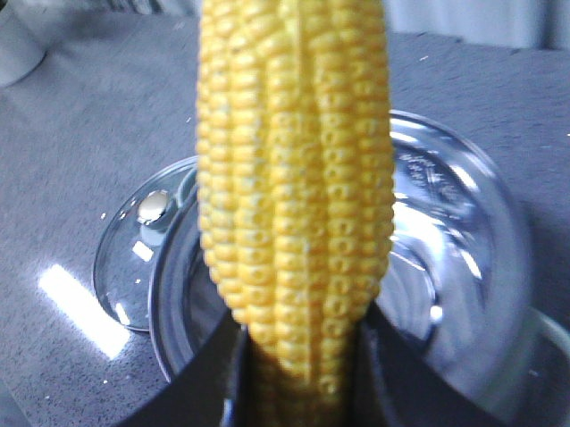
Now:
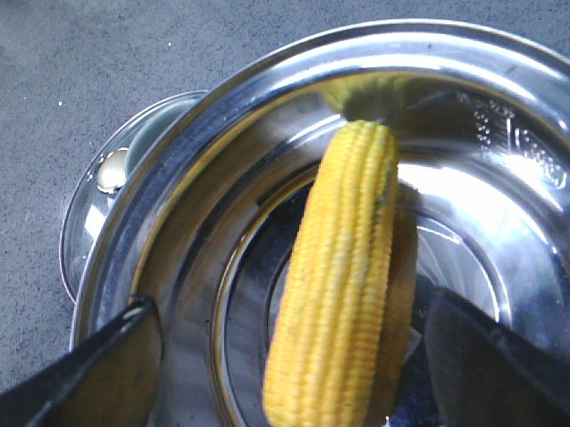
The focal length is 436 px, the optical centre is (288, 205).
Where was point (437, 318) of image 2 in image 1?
on the gripper
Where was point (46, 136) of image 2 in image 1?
[80, 190]
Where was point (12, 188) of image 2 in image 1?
[49, 230]
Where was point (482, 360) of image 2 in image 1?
on the gripper
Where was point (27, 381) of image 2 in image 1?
on the gripper
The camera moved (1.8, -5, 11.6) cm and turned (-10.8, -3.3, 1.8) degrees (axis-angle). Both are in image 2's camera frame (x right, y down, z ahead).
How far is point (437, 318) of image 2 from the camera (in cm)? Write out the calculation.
Same point in image 1: it moves with the camera, so can't triangulate
Depth by eye ~ 10.4 cm
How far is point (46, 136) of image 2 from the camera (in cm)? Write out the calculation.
Same point in image 1: (80, 190)
Lens distortion: small
With the camera's turn undone = (80, 190) rotated by (10.8, 3.3, -1.8) degrees = (104, 114)
Parallax in x = 104 - 46 = 58 px
Pixels from centre = 104 - 288 = -184 px
Depth = (focal length * move right - pixels from centre * move ahead) / parallax = (436 * 1.8 - (-184) * 11.6) / 58 = (784.8 - (-2134.4)) / 58 = 2919.2 / 58 = 50.3 cm
